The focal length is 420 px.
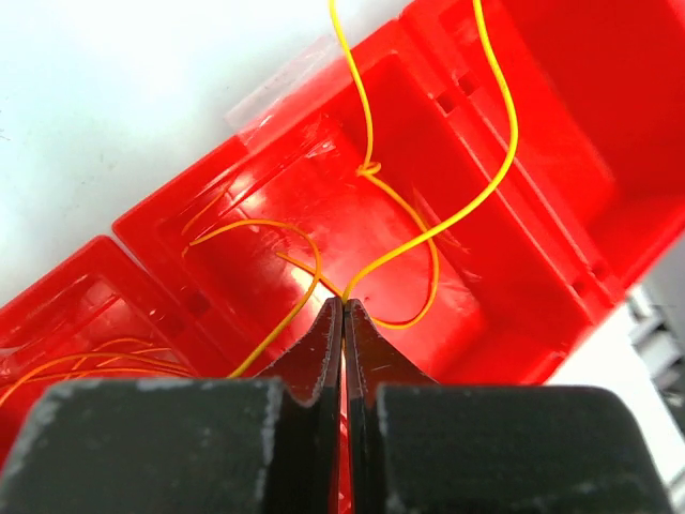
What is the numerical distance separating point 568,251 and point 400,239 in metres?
0.086

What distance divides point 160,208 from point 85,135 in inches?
3.93

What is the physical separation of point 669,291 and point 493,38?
0.231m

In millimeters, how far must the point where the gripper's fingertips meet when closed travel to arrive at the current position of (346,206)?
82

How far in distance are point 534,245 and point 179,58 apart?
0.185 m

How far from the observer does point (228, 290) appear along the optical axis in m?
0.201

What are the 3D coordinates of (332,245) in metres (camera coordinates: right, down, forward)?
(-0.008, -0.007, 0.217)

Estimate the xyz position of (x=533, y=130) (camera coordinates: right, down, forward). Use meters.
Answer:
(0.111, -0.077, 0.247)

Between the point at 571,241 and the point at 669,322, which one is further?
the point at 669,322

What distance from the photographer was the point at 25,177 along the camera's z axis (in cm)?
18.6

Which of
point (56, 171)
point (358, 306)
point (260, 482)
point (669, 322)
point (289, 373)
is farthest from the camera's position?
point (669, 322)

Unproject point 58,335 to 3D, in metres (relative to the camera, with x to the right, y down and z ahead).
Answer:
(-0.129, 0.034, 0.185)

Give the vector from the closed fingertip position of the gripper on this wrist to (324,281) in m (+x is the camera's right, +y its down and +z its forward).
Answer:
(-0.010, -0.006, 0.065)

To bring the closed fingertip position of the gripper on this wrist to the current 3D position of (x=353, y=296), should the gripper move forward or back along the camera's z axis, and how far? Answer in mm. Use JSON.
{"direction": "forward", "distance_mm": 69}

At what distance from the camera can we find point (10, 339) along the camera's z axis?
0.397ft

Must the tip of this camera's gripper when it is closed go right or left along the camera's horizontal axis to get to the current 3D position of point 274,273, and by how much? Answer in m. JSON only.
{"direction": "left", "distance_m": 0.035}

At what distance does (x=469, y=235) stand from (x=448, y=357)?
0.245ft

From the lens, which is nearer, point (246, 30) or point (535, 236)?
point (535, 236)

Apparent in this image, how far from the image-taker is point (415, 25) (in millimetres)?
146

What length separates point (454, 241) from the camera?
210mm

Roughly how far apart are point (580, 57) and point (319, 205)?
163 millimetres

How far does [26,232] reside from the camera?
0.609 ft

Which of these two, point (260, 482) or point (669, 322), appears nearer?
point (260, 482)

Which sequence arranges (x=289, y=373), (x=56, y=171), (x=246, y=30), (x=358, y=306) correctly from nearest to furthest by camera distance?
(x=289, y=373) < (x=358, y=306) < (x=56, y=171) < (x=246, y=30)

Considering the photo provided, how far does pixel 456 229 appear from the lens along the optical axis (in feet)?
0.659

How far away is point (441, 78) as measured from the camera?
15.1cm

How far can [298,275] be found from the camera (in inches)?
8.36
